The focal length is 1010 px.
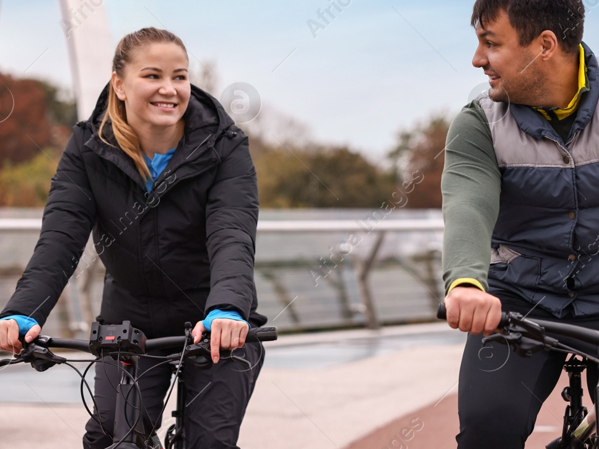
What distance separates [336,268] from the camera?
39.4 ft

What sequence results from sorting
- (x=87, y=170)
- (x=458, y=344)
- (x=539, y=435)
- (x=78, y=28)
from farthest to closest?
(x=78, y=28), (x=458, y=344), (x=539, y=435), (x=87, y=170)

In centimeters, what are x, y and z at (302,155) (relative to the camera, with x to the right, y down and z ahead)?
(14, -306, 4484)

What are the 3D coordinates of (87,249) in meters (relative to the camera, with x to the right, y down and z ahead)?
(-2.04, 0.25, 9.86)

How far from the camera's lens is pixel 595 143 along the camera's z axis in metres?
2.74

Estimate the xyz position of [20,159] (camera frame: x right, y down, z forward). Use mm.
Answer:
(-10582, -2475, 39058)

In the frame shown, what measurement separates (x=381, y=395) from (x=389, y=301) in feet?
14.3

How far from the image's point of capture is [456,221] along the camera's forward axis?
8.49ft

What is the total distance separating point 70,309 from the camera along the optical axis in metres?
10.1

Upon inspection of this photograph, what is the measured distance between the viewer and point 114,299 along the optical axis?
132 inches

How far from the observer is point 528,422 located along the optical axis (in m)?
2.72

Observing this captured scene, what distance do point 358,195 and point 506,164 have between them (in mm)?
42295

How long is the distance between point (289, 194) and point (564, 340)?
3894cm

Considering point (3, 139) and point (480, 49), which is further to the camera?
point (3, 139)

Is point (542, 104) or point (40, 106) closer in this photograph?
point (542, 104)

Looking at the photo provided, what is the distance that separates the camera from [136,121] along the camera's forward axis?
328 cm

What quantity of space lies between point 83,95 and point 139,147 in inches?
705

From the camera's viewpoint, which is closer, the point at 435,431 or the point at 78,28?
the point at 435,431

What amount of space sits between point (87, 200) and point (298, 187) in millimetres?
38605

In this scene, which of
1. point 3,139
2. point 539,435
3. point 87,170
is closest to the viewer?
point 87,170

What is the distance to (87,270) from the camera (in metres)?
9.87

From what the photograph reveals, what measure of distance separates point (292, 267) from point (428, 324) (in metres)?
1.86

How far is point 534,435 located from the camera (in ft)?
21.1
